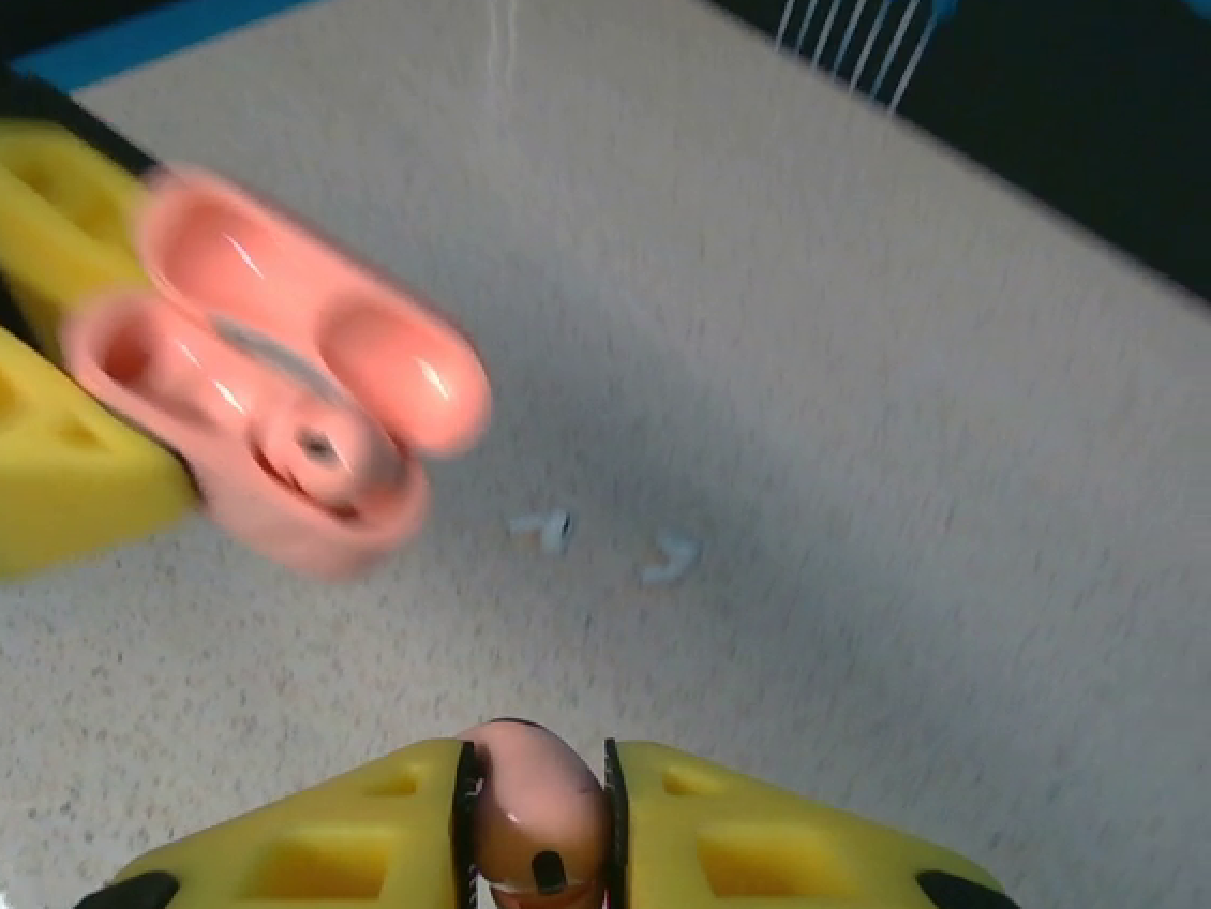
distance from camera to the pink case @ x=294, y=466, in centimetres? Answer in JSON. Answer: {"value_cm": 12.7}
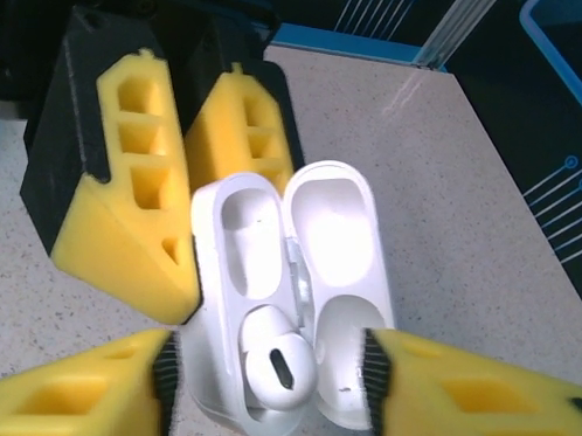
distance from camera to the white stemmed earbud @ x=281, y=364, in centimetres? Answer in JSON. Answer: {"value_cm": 9.5}
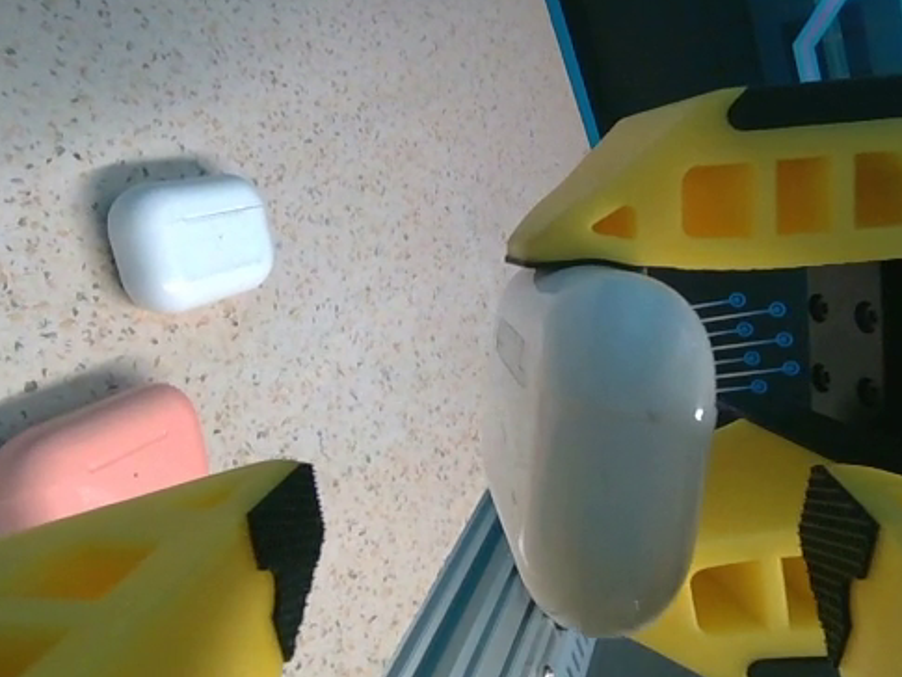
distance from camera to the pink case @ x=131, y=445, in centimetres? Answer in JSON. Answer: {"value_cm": 20.9}
